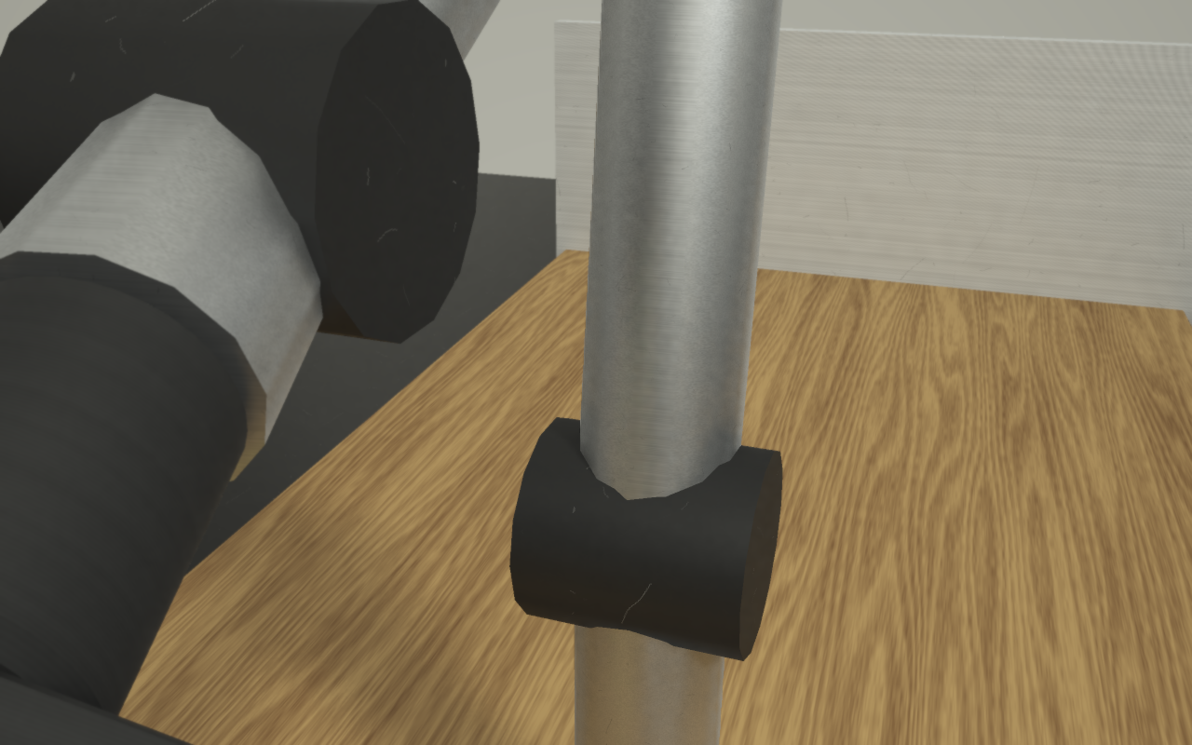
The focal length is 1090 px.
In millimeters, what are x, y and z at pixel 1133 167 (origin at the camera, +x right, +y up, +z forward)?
(518, 198, 1052)

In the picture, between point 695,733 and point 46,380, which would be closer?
point 46,380

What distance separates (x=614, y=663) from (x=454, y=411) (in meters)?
0.535

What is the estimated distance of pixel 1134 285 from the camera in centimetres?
109.2

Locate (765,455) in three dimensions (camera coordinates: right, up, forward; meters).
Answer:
(0.052, -0.026, 0.334)

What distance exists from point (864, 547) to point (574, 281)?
1.807ft

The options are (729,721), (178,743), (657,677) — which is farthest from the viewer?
(729,721)

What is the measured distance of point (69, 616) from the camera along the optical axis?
12.6 cm

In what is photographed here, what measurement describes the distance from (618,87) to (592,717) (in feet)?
0.668

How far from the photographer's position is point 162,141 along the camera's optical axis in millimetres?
181

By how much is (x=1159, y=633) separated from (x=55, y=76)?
613 millimetres

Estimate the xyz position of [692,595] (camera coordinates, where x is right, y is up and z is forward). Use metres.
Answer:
(0.028, -0.065, 0.318)

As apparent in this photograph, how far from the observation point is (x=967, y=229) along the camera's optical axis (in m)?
1.121

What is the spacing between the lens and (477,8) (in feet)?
0.755

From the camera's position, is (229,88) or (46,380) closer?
(46,380)

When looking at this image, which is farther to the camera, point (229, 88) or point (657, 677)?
point (657, 677)

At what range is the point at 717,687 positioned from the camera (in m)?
0.364

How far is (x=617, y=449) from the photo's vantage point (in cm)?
32.4

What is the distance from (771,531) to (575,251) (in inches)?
36.38

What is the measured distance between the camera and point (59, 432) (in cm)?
13.6

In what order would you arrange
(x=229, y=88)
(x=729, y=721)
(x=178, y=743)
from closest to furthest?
1. (x=178, y=743)
2. (x=229, y=88)
3. (x=729, y=721)

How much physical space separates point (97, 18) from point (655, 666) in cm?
23.9

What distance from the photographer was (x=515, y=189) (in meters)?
4.403
